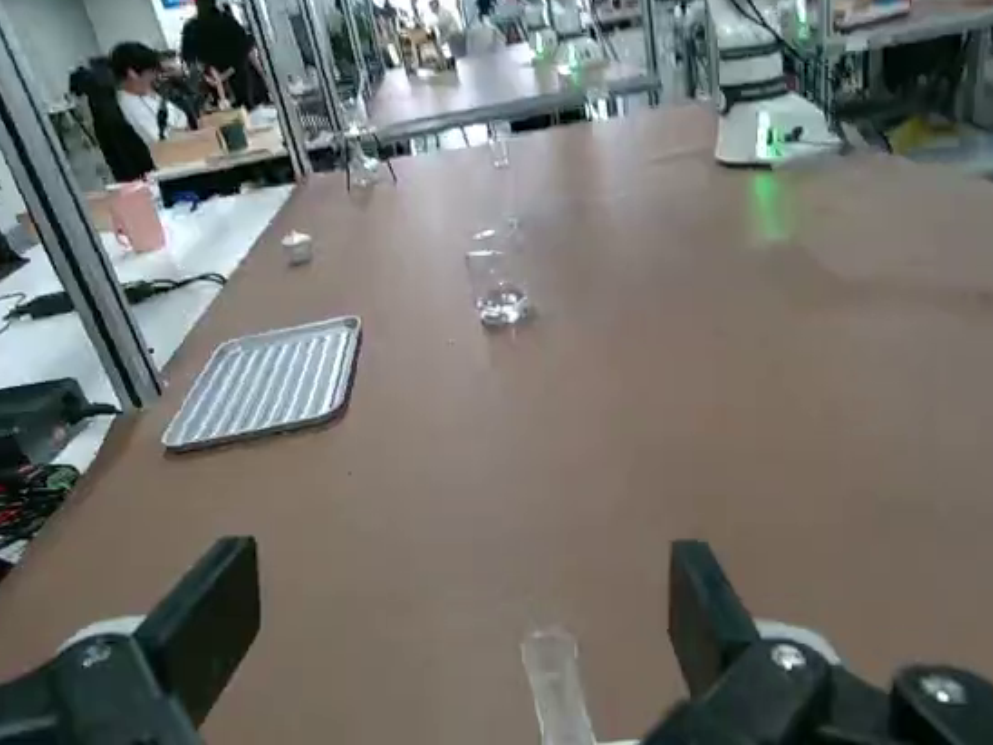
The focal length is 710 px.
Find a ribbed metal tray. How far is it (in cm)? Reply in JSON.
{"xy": [274, 381], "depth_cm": 83.0}
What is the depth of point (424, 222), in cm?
133.5
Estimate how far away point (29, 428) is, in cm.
76.1
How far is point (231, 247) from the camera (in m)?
1.448
